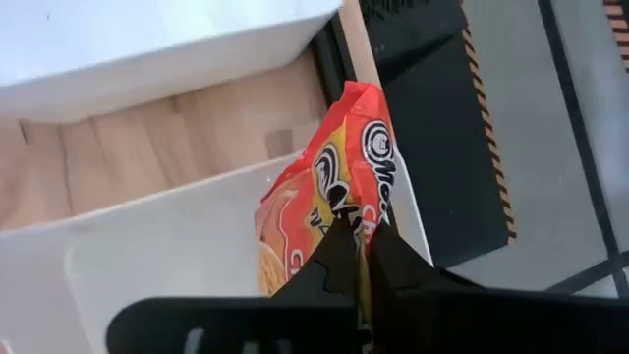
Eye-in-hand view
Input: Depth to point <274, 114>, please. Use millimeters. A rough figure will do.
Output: approximately 220 millimetres
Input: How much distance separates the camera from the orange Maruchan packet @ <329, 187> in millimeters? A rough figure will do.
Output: approximately 102 millimetres
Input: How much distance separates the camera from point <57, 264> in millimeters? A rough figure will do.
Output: approximately 186 millimetres
